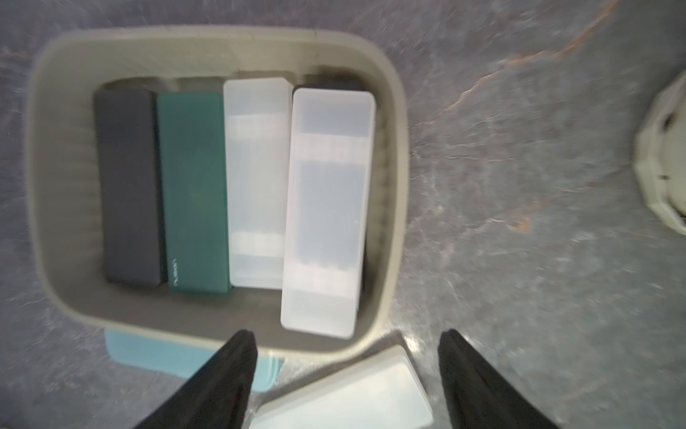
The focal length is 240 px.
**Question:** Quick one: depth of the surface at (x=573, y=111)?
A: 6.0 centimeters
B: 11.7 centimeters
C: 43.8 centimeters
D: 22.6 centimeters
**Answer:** D

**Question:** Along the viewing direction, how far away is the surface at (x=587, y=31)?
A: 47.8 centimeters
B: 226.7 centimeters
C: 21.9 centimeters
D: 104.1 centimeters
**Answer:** C

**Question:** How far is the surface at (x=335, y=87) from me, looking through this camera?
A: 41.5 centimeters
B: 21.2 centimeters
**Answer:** B

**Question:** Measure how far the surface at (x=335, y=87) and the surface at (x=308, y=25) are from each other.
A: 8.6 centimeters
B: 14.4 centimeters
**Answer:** A

